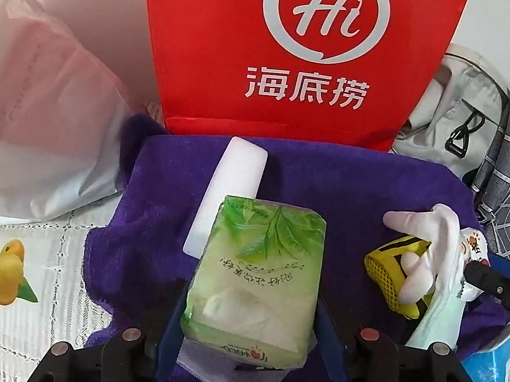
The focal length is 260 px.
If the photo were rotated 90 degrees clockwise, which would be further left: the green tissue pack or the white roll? the green tissue pack
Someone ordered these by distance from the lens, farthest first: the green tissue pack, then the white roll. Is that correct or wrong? wrong
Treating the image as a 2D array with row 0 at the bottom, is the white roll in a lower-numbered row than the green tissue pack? no
